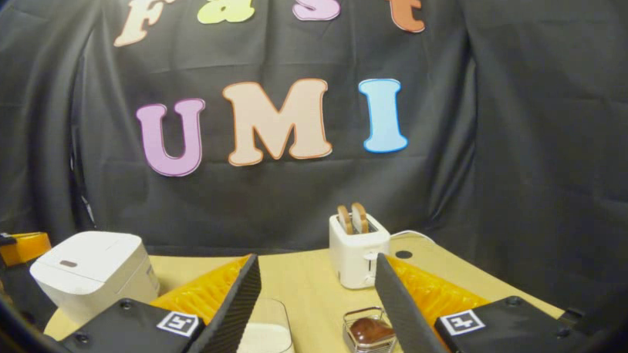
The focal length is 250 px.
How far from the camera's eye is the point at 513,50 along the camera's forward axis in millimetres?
622

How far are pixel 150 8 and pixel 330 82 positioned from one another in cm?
84.9

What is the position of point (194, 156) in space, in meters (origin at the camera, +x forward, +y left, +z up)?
(0.769, 0.409, 0.070)

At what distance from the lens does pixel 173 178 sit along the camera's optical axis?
2.525ft

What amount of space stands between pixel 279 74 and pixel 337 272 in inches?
29.05

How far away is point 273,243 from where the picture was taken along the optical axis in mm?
881

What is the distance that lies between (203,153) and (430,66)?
38.99 inches

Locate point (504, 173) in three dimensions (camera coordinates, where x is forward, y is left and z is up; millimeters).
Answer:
(768, -765, 0)

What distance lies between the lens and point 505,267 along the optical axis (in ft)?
2.391

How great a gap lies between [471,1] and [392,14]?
474mm

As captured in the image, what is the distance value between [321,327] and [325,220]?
0.495 metres

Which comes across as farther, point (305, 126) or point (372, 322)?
point (305, 126)

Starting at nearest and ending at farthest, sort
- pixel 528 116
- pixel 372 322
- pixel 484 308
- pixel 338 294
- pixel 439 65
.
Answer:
pixel 484 308
pixel 372 322
pixel 338 294
pixel 528 116
pixel 439 65

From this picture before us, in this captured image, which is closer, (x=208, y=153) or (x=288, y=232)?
(x=208, y=153)

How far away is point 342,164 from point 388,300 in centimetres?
76.4

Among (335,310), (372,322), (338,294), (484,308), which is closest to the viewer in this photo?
(484,308)

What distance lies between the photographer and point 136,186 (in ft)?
2.425

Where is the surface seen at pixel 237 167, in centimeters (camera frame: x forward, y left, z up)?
(80.8, 26.2, 3.2)

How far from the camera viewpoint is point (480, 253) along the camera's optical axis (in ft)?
2.820

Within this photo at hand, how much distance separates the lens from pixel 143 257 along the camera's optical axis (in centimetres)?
41.0

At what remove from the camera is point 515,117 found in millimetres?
695

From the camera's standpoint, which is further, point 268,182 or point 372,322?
point 268,182

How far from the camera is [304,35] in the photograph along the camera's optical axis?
77.7cm
